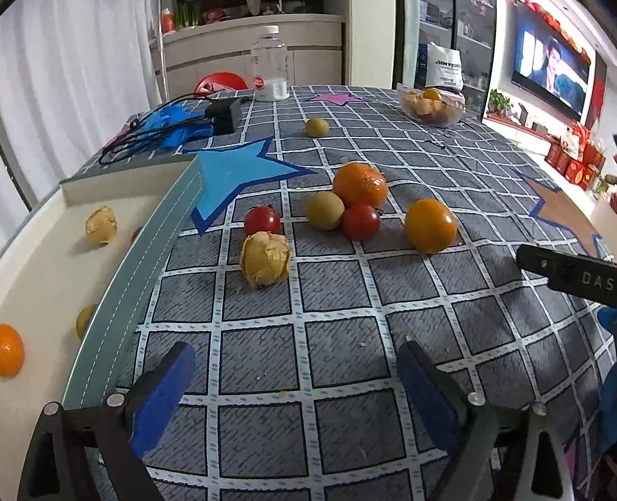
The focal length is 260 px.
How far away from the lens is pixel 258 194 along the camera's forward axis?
0.21 m

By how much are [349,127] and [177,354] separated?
33.0 cm

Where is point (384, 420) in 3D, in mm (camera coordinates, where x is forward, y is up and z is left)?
(91, -71, -33)

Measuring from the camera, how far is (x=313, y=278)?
0.14 meters

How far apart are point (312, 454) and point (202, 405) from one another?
5.3 centimetres

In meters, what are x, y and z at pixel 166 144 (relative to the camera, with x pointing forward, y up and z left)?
(0.284, 0.142, 0.180)

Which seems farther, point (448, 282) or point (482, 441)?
point (448, 282)

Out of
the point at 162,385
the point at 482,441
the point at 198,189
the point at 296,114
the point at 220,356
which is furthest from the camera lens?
the point at 296,114

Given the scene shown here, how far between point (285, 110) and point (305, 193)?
264 mm

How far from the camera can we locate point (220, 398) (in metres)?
0.10

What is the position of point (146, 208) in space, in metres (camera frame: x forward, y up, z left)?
(0.196, 0.040, 0.140)

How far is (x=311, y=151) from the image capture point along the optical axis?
0.26 meters

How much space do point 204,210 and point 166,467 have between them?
0.18 m

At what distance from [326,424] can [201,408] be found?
55mm

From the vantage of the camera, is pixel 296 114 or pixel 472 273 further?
pixel 296 114

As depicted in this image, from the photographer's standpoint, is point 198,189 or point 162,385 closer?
point 162,385

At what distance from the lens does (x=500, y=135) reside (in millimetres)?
362

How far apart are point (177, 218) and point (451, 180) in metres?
0.25

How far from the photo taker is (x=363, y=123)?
13.35 inches

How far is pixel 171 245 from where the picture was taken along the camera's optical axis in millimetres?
166

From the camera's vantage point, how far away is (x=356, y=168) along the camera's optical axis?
0.567 feet

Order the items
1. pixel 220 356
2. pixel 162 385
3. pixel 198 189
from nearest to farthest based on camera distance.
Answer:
pixel 162 385, pixel 220 356, pixel 198 189

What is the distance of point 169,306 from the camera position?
13.1cm
